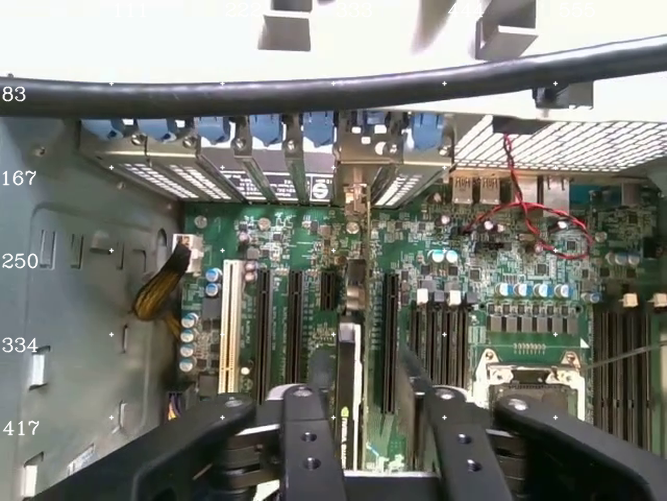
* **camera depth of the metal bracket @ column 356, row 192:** 8.1 inches.
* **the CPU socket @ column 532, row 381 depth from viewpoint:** 10.6 inches.
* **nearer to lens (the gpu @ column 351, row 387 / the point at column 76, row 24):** The gpu @ column 351, row 387.
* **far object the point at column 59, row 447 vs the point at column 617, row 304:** The point at column 617, row 304.
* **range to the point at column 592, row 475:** 3.1 inches.
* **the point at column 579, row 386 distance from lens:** 10.7 inches.
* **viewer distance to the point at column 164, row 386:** 10.2 inches.
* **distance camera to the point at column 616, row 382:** 10.7 inches.
